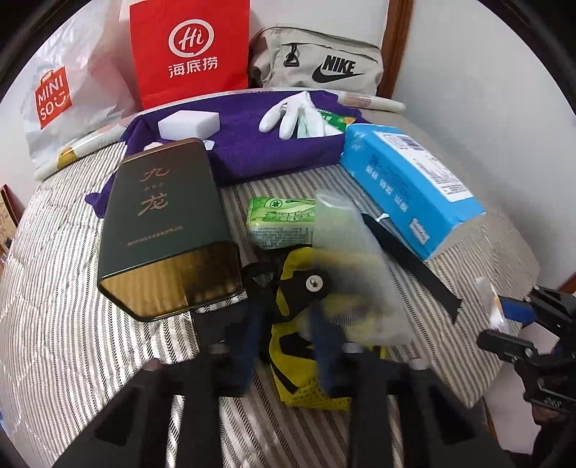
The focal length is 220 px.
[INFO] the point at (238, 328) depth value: 9.4 cm.
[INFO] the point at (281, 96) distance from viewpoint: 33.2 cm.
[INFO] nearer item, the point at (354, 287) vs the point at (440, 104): The point at (354, 287).
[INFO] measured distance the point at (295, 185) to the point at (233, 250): 13.8 cm.
